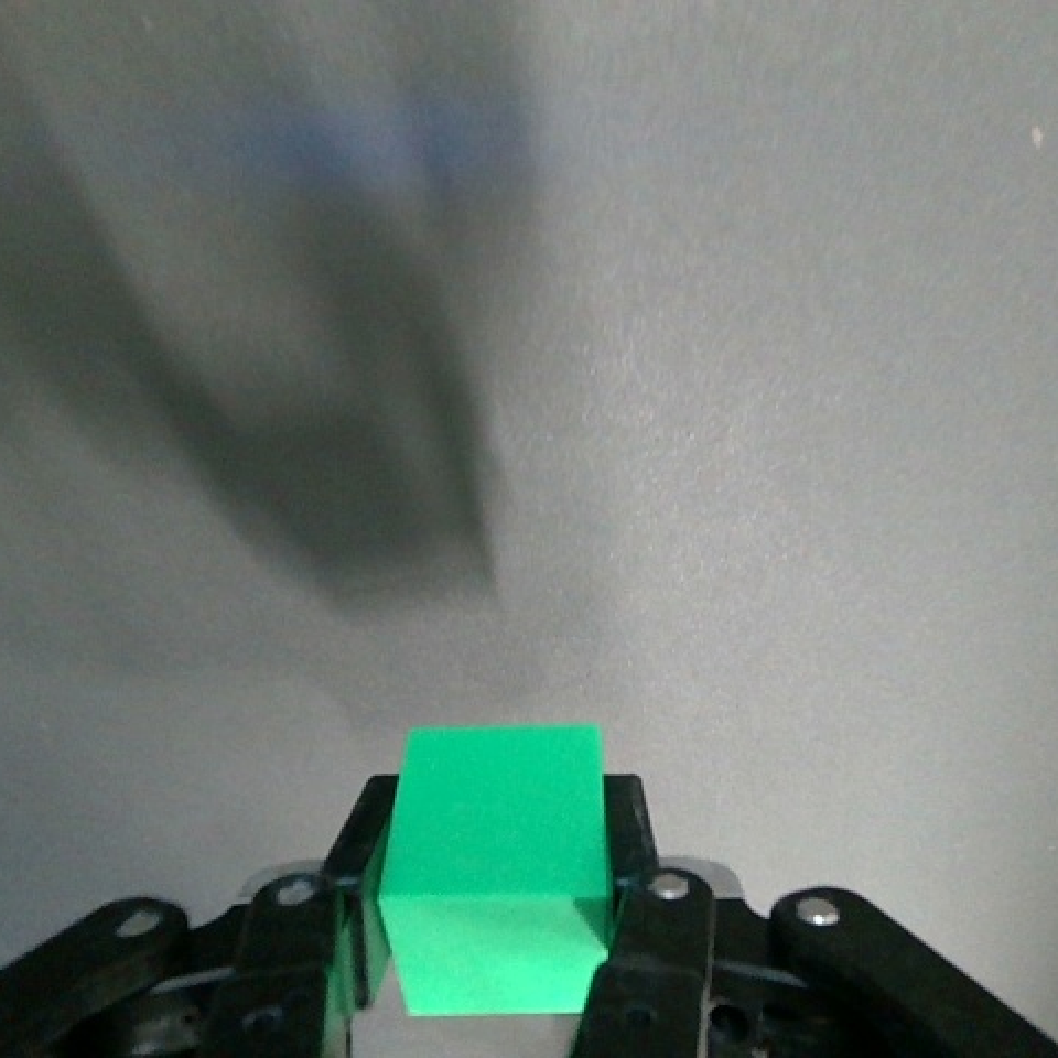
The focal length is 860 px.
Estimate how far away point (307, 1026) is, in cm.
8.5
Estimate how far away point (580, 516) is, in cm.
17.8
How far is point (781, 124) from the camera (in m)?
0.13
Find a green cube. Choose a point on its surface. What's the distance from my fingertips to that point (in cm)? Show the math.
Where the fingertips would meet: pixel (506, 861), depth ≈ 16.4 cm
Green cube: pixel (499, 860), depth ≈ 13.0 cm
Forward = object depth - fingertip depth = 13.0 - 16.4 = -3.4 cm
Right of the fingertips ≈ 0.1 cm
Down from the fingertips ≈ -1.3 cm
Distance = √(forward² + right² + down²) = √((-3.4)² + 0.1² + (-1.3)²) = 3.6 cm
